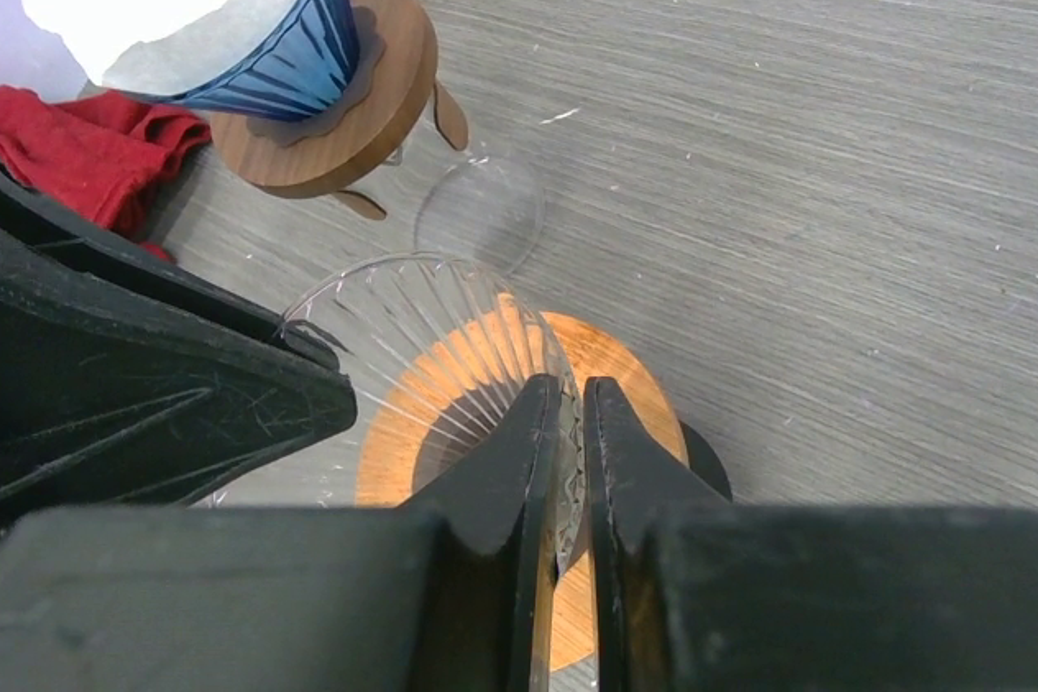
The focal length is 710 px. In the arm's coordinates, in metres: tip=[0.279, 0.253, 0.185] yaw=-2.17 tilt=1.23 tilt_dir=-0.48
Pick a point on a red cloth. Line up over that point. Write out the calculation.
Red cloth: pixel (97, 148)
Where the gripper would land: (703, 475)
Error right in the image ~ -0.372 m
Error up in the image ~ 0.212 m
Image right, in the arm's axes = (cos(yaw), sin(yaw)) = (cos(-2.17), sin(-2.17)) = (-0.564, -0.826)
Image up, in the arm's axes = (-sin(yaw), cos(yaw)) = (0.826, -0.564)
Move = error right * image right + error up * image up = -0.372 * (-0.564, -0.826) + 0.212 * (0.826, -0.564) = (0.385, 0.188) m
Goal = tip + move = (0.279, 0.253) + (0.385, 0.188) = (0.664, 0.441) m
Distance to move = sqrt(0.385**2 + 0.188**2) = 0.428 m
Lined up before the move (within 0.02 m)? 0.428 >= 0.02, so no
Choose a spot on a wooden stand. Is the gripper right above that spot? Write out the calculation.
Wooden stand: pixel (600, 359)
Where the gripper would land: (703, 475)
Error right in the image ~ -0.006 m
Error up in the image ~ 0.018 m
Image right, in the arm's axes = (cos(yaw), sin(yaw)) = (cos(-2.17), sin(-2.17)) = (-0.564, -0.826)
Image up, in the arm's axes = (-sin(yaw), cos(yaw)) = (0.826, -0.564)
Move = error right * image right + error up * image up = -0.006 * (-0.564, -0.826) + 0.018 * (0.826, -0.564) = (0.018, -0.005) m
Goal = tip + move = (0.279, 0.253) + (0.018, -0.005) = (0.297, 0.248) m
Distance to move = sqrt(0.018**2 + (-0.005)**2) = 0.019 m
Lined up (within 0.02 m)? 0.019 < 0.02, so yes
